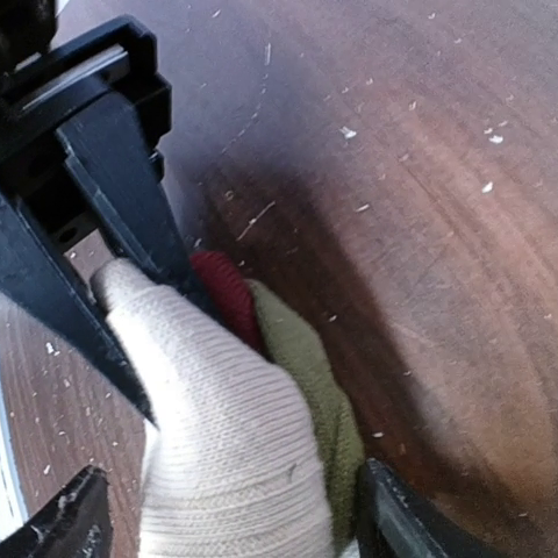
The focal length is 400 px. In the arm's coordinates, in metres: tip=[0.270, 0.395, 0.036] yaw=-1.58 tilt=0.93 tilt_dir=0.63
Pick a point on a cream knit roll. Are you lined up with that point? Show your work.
Cream knit roll: at (234, 487)
Where the gripper would land if lowered vertically: (233, 488)
Gap right in the image ≈ 0.014 m
Gap up in the image ≈ 0.005 m
Image right, in the arm's axes = (cos(yaw), sin(yaw)) = (cos(-1.58), sin(-1.58)) = (-0.009, -1.000)
Image up, in the arm's axes = (-sin(yaw), cos(yaw)) = (1.000, -0.009)
Move = gap right × image right + gap up × image up = 0.014 × (-0.009, -1.000) + 0.005 × (1.000, -0.009) = (0.005, -0.014) m
Target = tip + move = (0.270, 0.395) + (0.005, -0.014) = (0.275, 0.381) m
Length of the move = √(0.005² + (-0.014)²) = 0.015 m
Lined up (within 0.02 m)? 0.015 < 0.02, so yes
